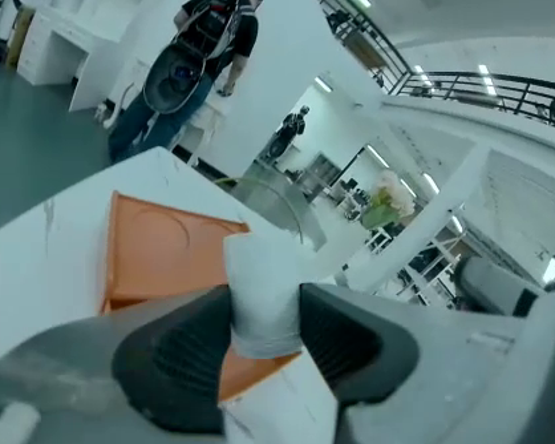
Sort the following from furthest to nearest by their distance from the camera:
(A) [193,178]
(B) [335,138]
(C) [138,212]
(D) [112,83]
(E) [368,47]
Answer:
(B) [335,138] → (E) [368,47] → (D) [112,83] → (A) [193,178] → (C) [138,212]

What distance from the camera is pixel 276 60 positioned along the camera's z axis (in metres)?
1.634

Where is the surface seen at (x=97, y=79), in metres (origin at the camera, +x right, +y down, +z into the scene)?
(-1.706, -1.285, 1.161)

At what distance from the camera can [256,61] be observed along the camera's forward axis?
161.2 centimetres

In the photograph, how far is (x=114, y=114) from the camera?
1.340 meters

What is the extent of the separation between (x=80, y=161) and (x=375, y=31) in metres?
5.030

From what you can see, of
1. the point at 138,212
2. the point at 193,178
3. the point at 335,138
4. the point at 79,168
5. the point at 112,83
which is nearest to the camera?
the point at 138,212

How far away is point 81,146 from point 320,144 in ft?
16.463

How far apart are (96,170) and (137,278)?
1.527 meters

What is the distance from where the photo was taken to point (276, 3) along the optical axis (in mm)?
1265

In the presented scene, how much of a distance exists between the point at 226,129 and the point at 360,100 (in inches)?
121.55

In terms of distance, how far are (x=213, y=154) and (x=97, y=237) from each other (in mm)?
2108

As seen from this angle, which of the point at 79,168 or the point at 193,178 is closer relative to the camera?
the point at 193,178

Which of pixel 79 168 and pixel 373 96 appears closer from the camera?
pixel 79 168

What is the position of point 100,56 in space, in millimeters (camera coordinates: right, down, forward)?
(-1564, -1395, 998)

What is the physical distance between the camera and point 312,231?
344.2 cm

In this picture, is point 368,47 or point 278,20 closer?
point 278,20

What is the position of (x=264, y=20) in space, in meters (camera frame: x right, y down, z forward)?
(-0.085, -1.942, 1.362)

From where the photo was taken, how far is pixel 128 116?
108.1 centimetres

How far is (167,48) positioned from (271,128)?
1.381m

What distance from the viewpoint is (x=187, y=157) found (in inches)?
80.97

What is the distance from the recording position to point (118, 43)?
1.069 meters

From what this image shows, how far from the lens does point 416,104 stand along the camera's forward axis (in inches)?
100.72
